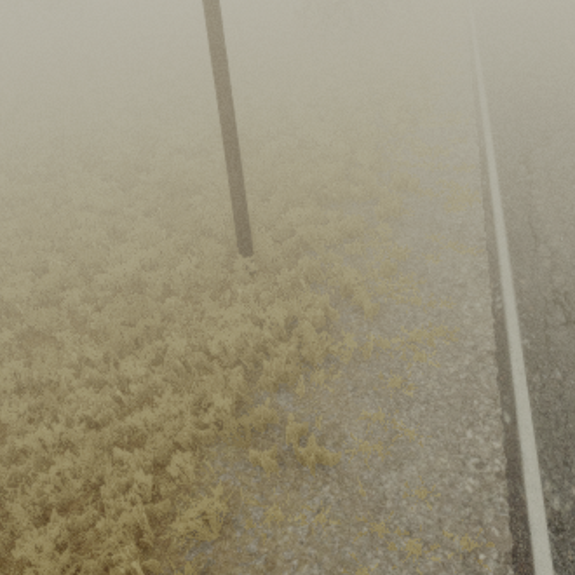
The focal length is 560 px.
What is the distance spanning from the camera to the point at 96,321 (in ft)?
31.8

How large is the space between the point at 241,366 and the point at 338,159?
27.8ft

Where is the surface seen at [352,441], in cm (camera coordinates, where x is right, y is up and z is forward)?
(83, -198, 723)

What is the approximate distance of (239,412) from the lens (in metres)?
7.90

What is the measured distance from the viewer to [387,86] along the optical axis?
19.2 metres

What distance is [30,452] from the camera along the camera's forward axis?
7.41m

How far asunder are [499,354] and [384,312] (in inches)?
76.8

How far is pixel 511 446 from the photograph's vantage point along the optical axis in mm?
6899

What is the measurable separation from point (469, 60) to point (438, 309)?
17539 millimetres

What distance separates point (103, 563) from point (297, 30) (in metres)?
29.1

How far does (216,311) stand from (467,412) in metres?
4.37

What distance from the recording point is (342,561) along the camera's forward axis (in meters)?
5.94

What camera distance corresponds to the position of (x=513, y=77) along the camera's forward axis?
1981 cm

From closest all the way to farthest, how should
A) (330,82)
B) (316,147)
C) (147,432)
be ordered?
1. (147,432)
2. (316,147)
3. (330,82)

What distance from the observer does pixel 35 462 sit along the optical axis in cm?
732

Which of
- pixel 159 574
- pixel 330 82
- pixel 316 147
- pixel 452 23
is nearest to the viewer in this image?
pixel 159 574

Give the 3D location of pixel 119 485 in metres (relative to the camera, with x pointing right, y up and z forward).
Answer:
(-2.06, -2.41, 6.82)

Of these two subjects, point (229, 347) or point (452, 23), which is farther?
point (452, 23)

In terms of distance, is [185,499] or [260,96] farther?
[260,96]

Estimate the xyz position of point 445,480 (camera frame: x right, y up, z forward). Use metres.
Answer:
(1.86, -2.27, 6.68)

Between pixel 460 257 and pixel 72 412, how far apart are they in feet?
24.1

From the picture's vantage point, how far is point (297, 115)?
1751cm

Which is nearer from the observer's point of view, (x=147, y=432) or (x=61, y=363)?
(x=147, y=432)
